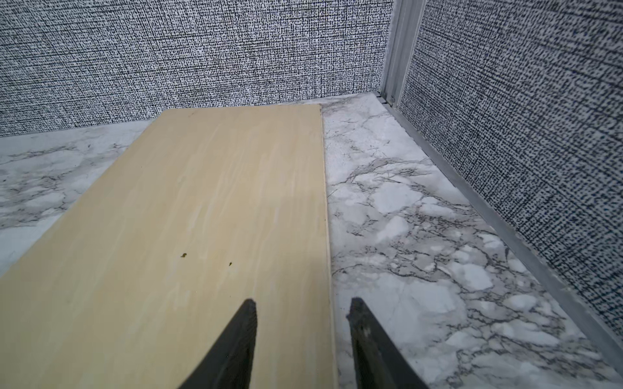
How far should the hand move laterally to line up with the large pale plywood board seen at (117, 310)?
My estimate is 14.9 centimeters to the left.
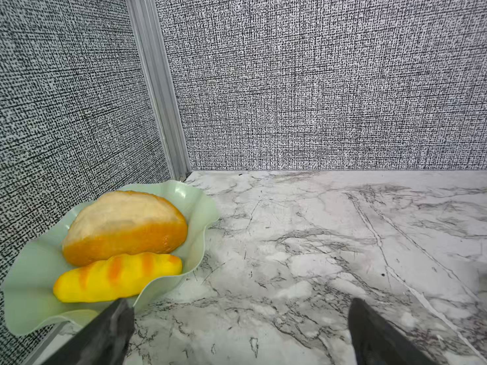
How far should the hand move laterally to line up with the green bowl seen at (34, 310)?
My estimate is 17.7 centimeters to the left.
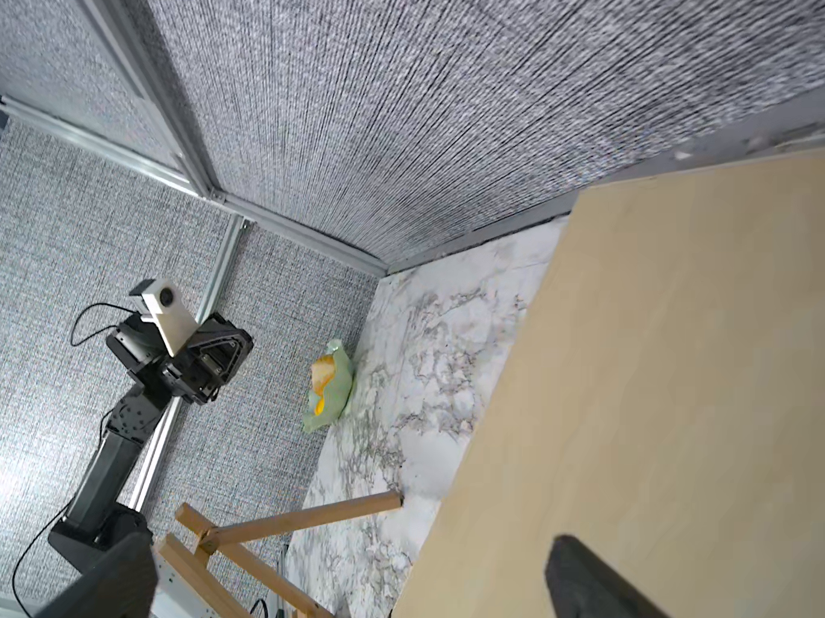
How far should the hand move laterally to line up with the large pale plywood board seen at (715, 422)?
My estimate is 17.3 centimeters to the right.
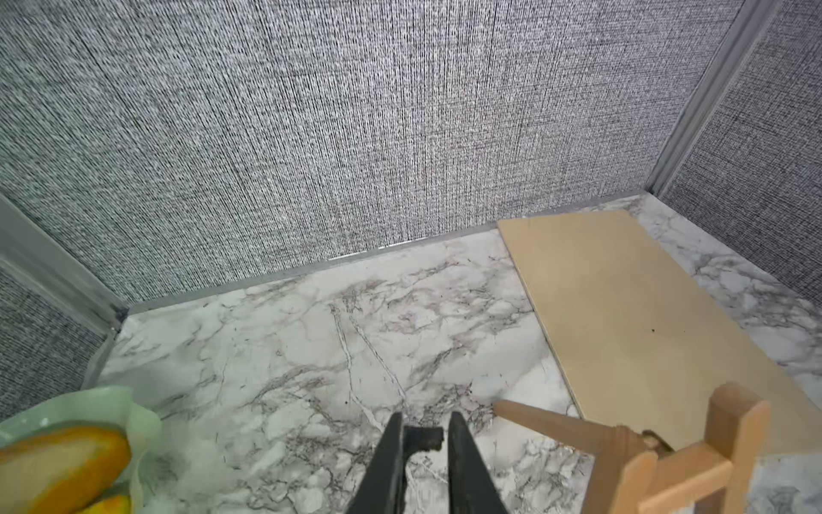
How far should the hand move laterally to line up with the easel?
My estimate is 10.5 centimeters to the right.
